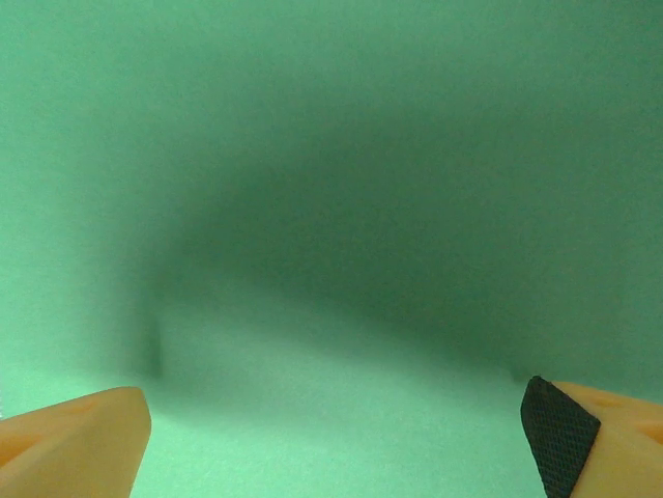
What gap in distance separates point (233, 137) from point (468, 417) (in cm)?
9.2

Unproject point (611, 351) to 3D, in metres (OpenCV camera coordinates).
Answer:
(0.070, 0.026, 0.101)

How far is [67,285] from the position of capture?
100 mm

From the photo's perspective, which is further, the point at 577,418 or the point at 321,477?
the point at 321,477

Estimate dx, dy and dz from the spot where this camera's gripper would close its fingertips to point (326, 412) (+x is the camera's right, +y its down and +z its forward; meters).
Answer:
(-0.003, 0.007, 0.013)

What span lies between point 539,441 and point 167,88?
0.374 ft

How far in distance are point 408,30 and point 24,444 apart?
109 millimetres

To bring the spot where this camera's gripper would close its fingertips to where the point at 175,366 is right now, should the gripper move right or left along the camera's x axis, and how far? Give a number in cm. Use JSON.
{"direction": "left", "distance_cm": 4.2}

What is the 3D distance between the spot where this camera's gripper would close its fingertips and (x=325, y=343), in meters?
0.015

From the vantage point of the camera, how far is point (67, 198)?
0.314ft

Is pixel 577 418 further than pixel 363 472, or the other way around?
pixel 363 472

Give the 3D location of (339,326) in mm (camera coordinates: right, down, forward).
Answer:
(1, 19, 101)

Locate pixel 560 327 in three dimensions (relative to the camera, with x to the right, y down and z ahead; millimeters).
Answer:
(57, 20, 100)

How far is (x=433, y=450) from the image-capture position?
0.108 meters

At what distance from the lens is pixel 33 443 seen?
69mm

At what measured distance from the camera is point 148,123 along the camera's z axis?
9.2cm

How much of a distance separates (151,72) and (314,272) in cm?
5.8

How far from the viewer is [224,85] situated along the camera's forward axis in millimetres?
90

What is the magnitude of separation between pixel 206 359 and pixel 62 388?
0.040 metres

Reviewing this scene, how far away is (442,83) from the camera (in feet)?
0.293

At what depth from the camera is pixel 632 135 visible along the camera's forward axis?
0.298 ft

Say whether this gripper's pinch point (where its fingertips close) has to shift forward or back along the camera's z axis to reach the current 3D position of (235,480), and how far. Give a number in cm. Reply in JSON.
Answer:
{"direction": "forward", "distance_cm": 1.7}

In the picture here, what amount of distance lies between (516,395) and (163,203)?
10.1 centimetres

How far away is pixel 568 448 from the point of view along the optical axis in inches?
3.08

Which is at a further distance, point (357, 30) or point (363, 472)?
point (363, 472)
